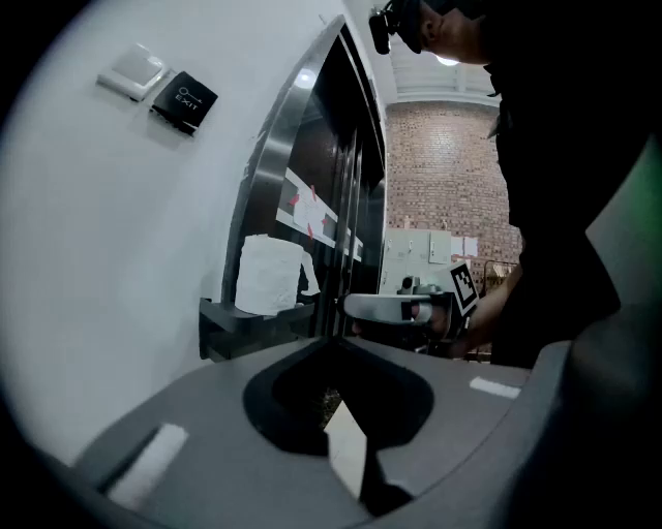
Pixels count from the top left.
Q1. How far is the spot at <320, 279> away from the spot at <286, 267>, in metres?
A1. ~0.440 metres

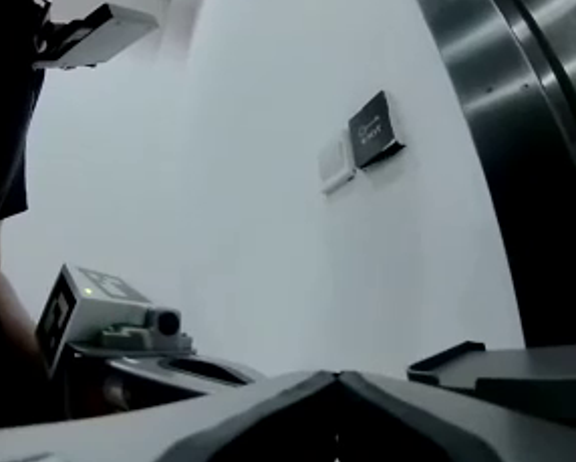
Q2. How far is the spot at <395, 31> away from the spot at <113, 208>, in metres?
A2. ~2.451 metres

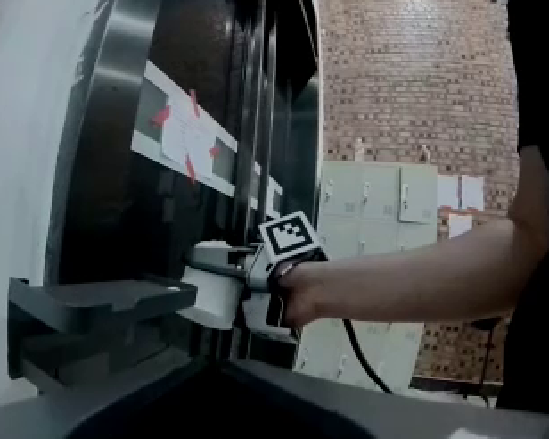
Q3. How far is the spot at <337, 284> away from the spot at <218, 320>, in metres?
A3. ~0.119 metres

